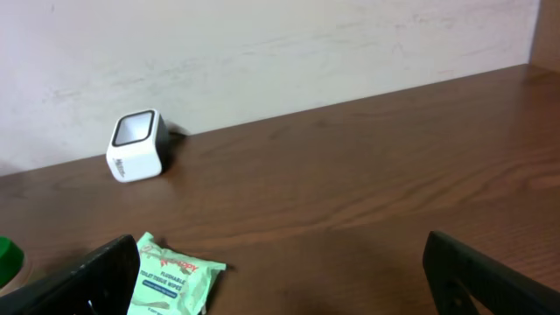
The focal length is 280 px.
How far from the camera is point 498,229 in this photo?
0.279 m

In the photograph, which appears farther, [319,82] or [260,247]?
[319,82]

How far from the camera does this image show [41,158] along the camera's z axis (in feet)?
2.058

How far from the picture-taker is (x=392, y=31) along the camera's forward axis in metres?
0.548

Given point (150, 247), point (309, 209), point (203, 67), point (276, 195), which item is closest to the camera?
point (150, 247)

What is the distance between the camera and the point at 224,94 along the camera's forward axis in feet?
1.917

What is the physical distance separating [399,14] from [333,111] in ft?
0.714

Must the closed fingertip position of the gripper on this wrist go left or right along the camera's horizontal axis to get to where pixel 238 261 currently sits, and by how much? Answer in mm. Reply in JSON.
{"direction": "left", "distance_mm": 42}

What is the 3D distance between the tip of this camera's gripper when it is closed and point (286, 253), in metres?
0.222

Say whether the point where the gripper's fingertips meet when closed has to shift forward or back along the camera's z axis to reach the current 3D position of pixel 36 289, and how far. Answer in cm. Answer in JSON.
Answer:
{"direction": "back", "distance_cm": 3.0}

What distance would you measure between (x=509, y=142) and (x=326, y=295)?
13.49 inches

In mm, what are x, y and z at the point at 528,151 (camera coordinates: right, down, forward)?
(328, -6, 367)

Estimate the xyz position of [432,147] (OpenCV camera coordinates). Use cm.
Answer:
(22.8, -1.3, 41.5)

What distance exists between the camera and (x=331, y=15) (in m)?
0.527

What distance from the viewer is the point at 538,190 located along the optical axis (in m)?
0.311

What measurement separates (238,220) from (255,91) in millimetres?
312

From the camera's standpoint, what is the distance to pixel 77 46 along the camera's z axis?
1.708 ft

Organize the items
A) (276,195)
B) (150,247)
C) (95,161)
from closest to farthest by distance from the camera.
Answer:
(150,247) < (276,195) < (95,161)

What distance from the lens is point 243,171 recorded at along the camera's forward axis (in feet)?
1.510

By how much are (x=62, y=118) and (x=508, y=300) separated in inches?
28.77

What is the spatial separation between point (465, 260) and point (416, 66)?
603mm

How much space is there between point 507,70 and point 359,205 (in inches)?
20.16

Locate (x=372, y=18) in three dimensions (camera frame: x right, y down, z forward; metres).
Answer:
(0.180, -0.261, 0.535)

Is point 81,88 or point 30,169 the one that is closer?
point 81,88

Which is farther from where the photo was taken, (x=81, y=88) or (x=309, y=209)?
(x=81, y=88)

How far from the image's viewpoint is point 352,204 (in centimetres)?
34.8

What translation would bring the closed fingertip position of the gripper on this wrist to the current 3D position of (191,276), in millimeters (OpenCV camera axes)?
(-79, 76, 166)
